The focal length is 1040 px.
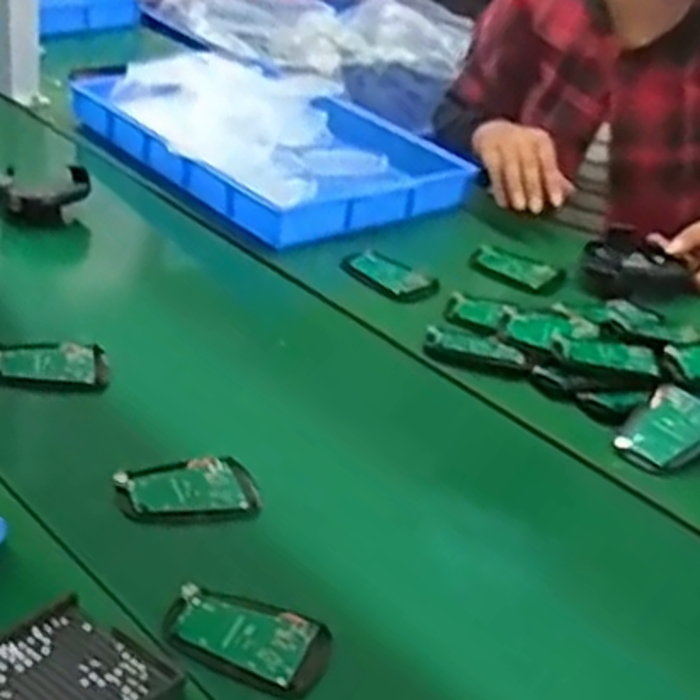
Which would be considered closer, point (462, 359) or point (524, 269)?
point (462, 359)

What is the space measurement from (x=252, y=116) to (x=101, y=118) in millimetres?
183

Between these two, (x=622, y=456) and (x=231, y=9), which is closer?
(x=622, y=456)

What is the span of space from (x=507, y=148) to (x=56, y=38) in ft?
2.517

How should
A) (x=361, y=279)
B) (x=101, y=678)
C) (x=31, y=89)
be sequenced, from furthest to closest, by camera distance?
(x=31, y=89) → (x=361, y=279) → (x=101, y=678)

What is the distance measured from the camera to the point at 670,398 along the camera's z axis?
0.888 meters

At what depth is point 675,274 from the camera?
109.0 centimetres

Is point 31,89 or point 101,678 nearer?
point 101,678

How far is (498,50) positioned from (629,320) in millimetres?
518

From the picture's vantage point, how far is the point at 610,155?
50.66 inches

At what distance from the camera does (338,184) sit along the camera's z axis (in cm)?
126.7

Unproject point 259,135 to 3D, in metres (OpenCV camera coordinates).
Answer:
(-0.112, -0.251, 1.302)

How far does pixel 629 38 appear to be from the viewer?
1.252m

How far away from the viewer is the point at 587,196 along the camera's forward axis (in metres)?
1.305

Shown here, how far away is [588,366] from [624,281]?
0.630ft

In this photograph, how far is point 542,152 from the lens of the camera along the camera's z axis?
122.0cm

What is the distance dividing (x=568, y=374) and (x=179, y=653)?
1.541 ft

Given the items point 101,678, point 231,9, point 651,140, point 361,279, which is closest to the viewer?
point 101,678

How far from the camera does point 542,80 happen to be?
1323 mm

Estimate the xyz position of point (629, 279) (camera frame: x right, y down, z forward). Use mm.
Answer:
(276, -65, 1090)

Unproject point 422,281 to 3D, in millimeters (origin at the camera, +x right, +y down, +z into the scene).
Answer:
(70, -65, 1082)

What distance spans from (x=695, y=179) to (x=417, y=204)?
1.059ft

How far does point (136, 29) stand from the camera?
1755mm
